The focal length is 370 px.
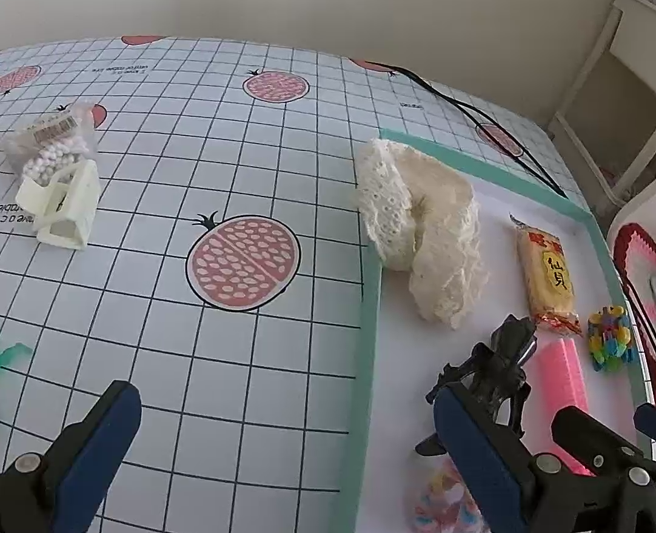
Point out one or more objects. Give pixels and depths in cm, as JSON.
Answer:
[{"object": "tabletop", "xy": [227, 156], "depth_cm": 26.1}]

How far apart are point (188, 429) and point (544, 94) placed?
2.185 feet

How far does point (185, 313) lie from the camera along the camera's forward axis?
18.4 cm

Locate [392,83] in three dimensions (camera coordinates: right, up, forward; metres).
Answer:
(0.081, 0.216, 0.400)

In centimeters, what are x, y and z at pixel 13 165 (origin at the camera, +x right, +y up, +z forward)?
(-22.7, 7.9, 19.4)

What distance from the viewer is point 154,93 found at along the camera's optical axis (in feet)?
0.97

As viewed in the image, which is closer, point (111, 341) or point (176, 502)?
point (176, 502)

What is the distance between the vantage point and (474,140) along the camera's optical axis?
14.45 inches

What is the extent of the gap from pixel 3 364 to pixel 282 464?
6.09 inches

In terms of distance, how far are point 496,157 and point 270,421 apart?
1.131ft

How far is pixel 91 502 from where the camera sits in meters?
0.06

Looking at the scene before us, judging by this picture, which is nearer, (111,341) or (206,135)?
(111,341)

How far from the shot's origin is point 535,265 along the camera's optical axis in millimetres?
237

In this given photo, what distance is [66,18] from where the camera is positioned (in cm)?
37.7

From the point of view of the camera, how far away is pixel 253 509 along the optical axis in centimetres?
13.8

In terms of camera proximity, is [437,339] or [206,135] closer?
[437,339]

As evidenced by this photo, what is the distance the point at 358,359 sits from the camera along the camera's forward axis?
0.632 feet

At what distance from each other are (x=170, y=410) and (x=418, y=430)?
0.12 meters
